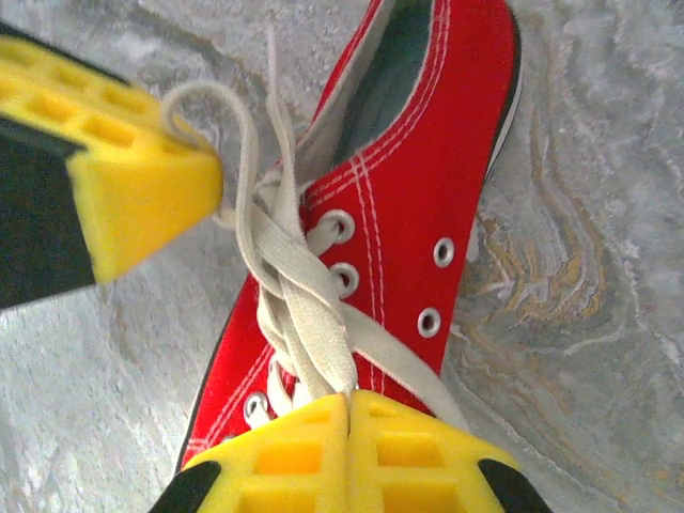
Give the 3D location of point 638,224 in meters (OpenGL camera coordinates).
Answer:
(0.099, 0.011, -0.139)

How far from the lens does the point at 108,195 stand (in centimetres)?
9.0

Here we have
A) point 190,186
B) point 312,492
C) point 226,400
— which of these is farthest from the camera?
point 226,400

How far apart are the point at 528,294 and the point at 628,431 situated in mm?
51

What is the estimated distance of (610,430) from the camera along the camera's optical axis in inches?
5.12

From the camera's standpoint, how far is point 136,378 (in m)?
0.200

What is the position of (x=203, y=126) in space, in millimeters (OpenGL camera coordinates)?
(-73, 68, -218)

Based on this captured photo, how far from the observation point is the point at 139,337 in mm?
205

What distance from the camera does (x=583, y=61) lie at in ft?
0.513

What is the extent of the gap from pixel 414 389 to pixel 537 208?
0.274ft

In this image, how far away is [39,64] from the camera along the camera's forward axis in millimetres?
102

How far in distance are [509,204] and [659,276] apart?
5.3 cm

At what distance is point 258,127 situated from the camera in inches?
8.07

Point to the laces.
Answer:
(289, 267)

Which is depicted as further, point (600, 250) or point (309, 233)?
point (600, 250)

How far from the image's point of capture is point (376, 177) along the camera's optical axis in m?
0.119

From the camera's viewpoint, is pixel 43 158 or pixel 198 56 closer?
pixel 43 158

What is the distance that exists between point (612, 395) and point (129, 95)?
0.170 metres
